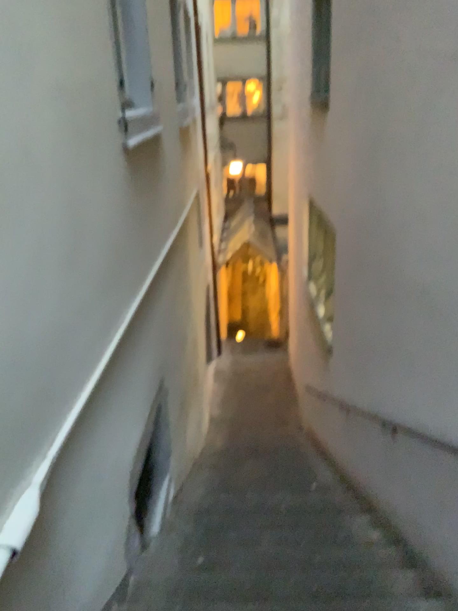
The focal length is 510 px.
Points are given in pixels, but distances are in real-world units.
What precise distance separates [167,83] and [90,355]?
3.35 meters

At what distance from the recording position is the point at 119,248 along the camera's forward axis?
2893 millimetres

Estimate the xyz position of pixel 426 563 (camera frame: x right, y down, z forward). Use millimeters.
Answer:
(1041, 1382, 2646)

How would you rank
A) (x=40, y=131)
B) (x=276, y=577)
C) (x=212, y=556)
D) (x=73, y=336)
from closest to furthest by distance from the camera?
(x=40, y=131)
(x=73, y=336)
(x=276, y=577)
(x=212, y=556)

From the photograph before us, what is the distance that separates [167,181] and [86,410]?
272 cm

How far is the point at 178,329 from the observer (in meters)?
4.77

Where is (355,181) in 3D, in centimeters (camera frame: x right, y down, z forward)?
(102, -94, 405)

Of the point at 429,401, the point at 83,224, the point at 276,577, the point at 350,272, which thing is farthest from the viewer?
the point at 350,272

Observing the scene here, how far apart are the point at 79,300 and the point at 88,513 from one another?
93cm

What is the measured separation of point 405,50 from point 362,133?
1036 mm

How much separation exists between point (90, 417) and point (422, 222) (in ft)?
6.15

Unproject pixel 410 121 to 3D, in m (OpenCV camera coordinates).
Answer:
(0.97, -0.95, 2.70)

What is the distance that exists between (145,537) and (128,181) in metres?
2.46

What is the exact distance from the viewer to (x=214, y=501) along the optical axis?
172 inches

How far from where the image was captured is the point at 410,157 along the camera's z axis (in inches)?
107

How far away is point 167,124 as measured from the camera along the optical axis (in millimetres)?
4727

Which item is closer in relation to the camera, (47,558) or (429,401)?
(47,558)

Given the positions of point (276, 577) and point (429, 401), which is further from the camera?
point (276, 577)

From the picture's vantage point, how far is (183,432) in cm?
500

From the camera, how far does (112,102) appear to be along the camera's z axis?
9.48ft

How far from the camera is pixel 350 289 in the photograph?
4375 millimetres

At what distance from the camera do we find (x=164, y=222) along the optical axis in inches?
168

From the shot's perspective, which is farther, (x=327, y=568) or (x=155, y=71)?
(x=155, y=71)
